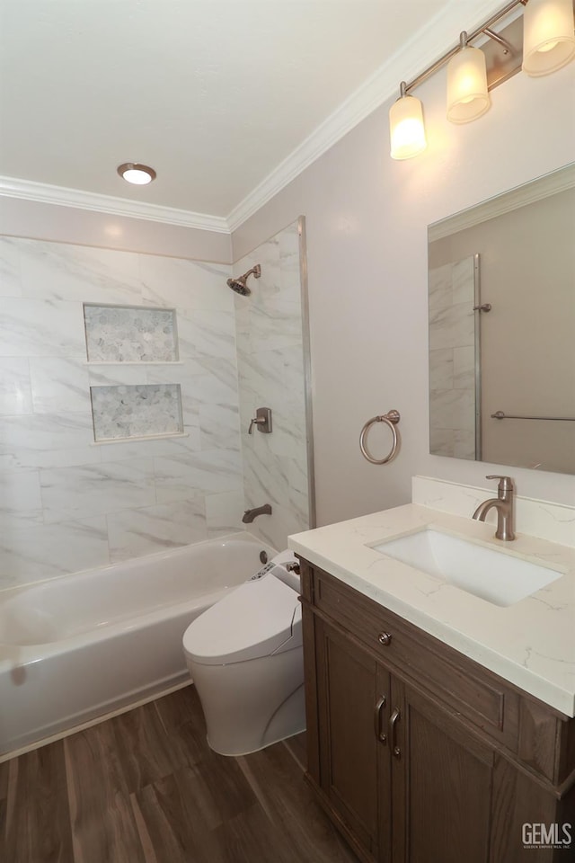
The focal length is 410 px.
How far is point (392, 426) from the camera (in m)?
1.522
